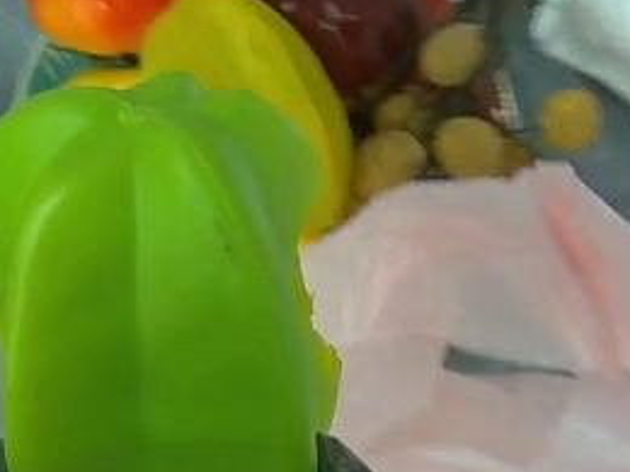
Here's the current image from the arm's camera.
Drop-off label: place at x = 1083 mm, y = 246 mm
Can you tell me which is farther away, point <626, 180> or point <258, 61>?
point <626, 180>

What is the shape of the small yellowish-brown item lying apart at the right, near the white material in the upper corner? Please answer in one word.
Round

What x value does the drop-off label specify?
1083 mm

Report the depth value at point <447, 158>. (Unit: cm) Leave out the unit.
36.6

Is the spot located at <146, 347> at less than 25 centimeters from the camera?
yes

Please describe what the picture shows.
The picture shows a large, glossy green ribbed object in the foreground, with a yellow curved object, a dark red object, small rounded yellowish-brown items and a crinkled pale pink sheet or bag around it.

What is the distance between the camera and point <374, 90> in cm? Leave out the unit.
37.4

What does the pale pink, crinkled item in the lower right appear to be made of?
It appears to be made of thin plastic.

